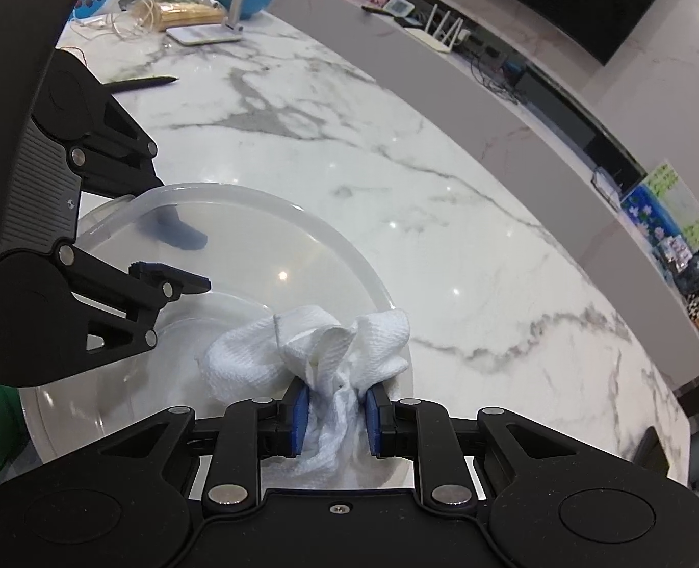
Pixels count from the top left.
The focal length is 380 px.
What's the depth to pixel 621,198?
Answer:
1.24 meters
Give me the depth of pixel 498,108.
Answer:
1.22 meters
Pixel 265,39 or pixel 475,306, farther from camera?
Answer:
pixel 265,39
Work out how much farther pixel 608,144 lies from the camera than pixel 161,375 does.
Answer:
1.08 meters
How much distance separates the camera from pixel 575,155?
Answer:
1.31 meters
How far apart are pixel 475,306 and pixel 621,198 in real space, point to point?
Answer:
1.41 meters
